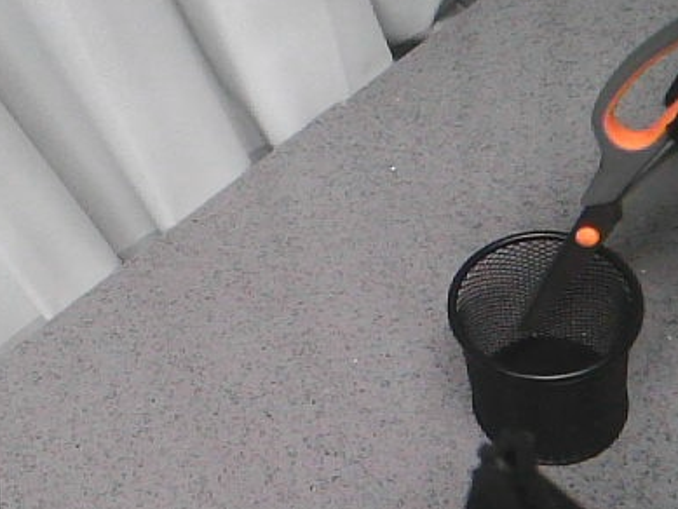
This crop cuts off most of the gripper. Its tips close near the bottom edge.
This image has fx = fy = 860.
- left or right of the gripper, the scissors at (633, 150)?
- Right, I think.
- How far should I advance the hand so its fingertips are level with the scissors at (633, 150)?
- 245 mm forward.
